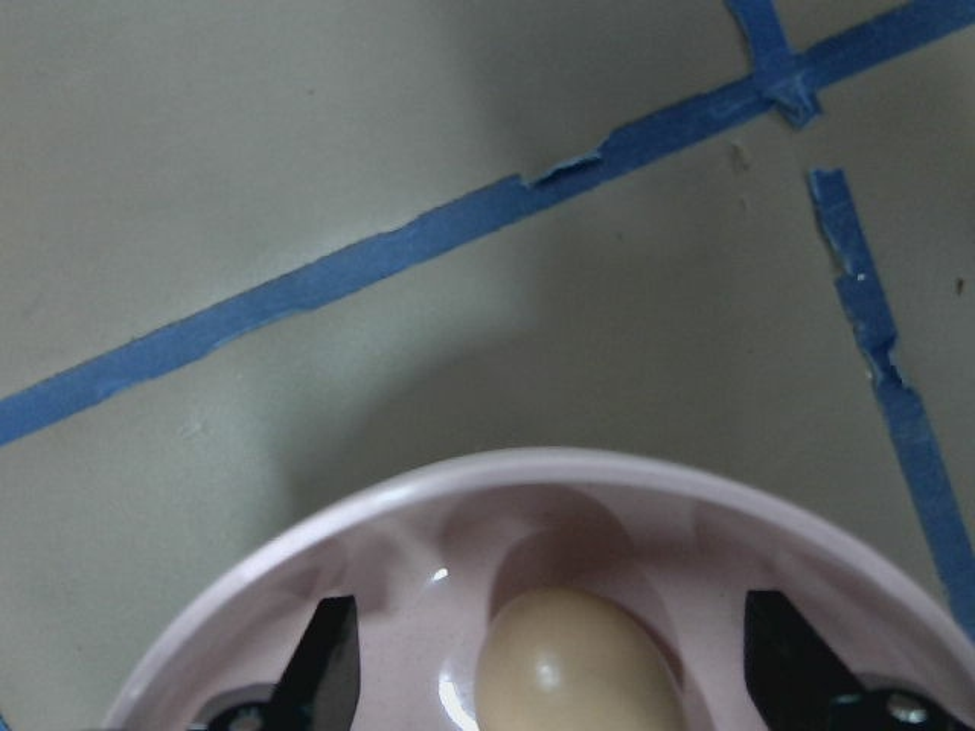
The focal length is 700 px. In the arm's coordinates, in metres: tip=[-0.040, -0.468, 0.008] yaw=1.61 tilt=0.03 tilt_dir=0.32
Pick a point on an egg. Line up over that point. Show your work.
Egg: at (567, 663)
Spot straight below the gripper: (546, 620)
Error right in the picture ≈ 0.002 m
Error up in the picture ≈ 0.001 m
Picture right, in the arm's axes = (cos(yaw), sin(yaw)) = (cos(1.61), sin(1.61)) = (-0.039, 0.999)
Picture up, in the arm's axes = (-sin(yaw), cos(yaw)) = (-0.999, -0.039)
Move = error right × picture right + error up × picture up = 0.002 × (-0.039, 0.999) + 0.001 × (-0.999, -0.039) = (-0.001, 0.002) m
Goal = tip + move = (-0.040, -0.468) + (-0.001, 0.002) = (-0.041, -0.466) m
Length of the move = √((-0.001)² + 0.002²) = 0.002 m
Lined up before the move (within 0.02 m)? 0.002 < 0.02, so yes
